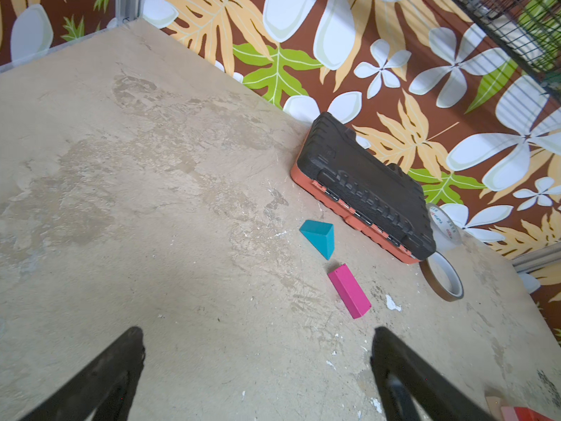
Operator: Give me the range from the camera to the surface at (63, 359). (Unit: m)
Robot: 0.154
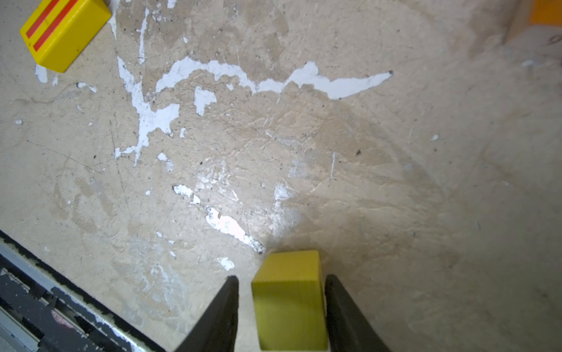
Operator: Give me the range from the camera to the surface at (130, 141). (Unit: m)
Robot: 0.136
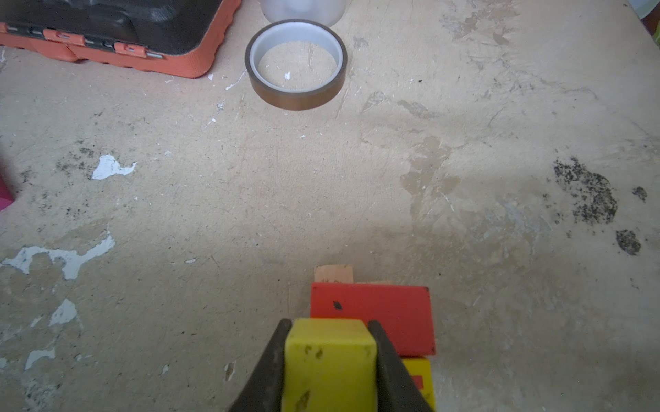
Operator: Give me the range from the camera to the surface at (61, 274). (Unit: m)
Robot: 0.154
